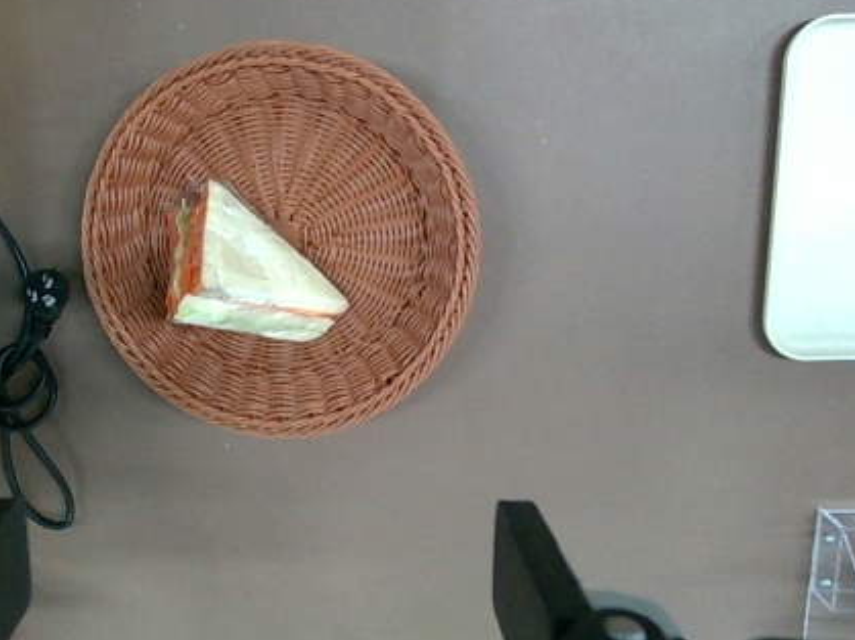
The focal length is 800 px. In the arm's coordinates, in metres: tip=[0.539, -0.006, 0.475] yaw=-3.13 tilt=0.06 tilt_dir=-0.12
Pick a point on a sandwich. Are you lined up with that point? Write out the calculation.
Sandwich: at (242, 279)
Spot straight below the gripper: (340, 232)
Error right in the picture ≈ -0.063 m
Error up in the picture ≈ -0.020 m
Picture right, in the arm's axes = (cos(yaw), sin(yaw)) = (cos(-3.13), sin(-3.13)) = (-1.000, -0.012)
Picture up, in the arm's axes = (-sin(yaw), cos(yaw)) = (0.012, -1.000)
Move = error right × picture right + error up × picture up = -0.063 × (-1.000, -0.012) + (-0.020) × (0.012, -1.000) = (0.063, 0.021) m
Target = tip + move = (0.539, -0.006) + (0.063, 0.021) = (0.602, 0.015) m
Length of the move = √(0.063² + 0.021²) = 0.066 m
Lined up (within 0.02 m)? 0.066 ≥ 0.02, so no
